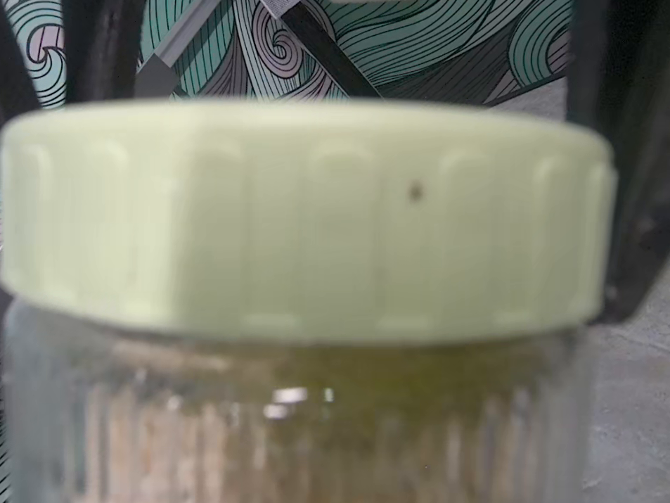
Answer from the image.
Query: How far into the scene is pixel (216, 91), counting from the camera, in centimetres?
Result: 66.6 centimetres
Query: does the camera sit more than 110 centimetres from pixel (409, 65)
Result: nope
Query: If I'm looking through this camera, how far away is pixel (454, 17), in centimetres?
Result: 70.3 centimetres
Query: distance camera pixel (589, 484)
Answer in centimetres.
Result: 37.0 centimetres
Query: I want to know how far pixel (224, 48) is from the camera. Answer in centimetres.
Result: 68.0 centimetres
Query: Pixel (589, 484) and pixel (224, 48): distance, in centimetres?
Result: 63.7 centimetres
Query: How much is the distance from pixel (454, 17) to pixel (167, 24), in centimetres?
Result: 41.3 centimetres
